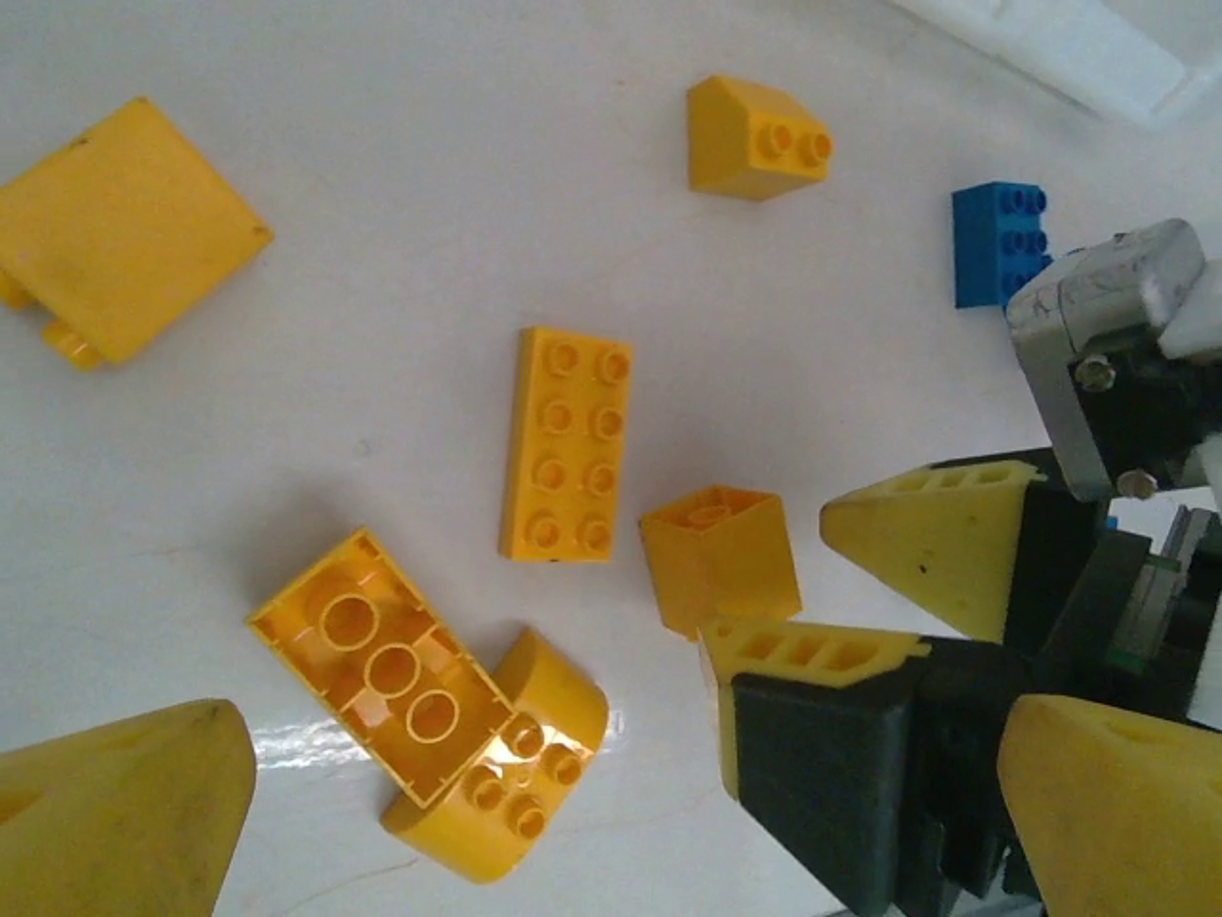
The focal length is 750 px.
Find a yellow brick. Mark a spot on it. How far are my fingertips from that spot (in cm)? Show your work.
Where the fingertips would meet: at (624, 736), depth ≈ 9.4 cm
Yellow brick: at (718, 553), depth ≈ 21.1 cm
Ahead = object depth - fingertip depth = 21.1 - 9.4 = 11.7 cm
Right of the fingertips ≈ 2.8 cm
Down from the fingertips ≈ -0.8 cm
Distance = √(ahead² + right² + down²) = √(11.7² + 2.8² + (-0.8)²) = 12.1 cm
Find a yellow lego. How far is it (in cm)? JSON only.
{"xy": [121, 230], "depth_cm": 13.3}
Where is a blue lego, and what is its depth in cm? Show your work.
Pixel: (999, 237)
Edge pixels: (1000, 182), (1004, 304)
Size in the image = √((1004 - 1000)² + (304 - 182)²) = 122 px
Actual size ≈ 4.7 cm
Depth = focal length · actual size / size in the image = 750 · 4.7 / 122 = 28.9 cm
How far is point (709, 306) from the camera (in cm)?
24.3
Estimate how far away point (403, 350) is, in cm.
19.2
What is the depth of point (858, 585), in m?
0.290
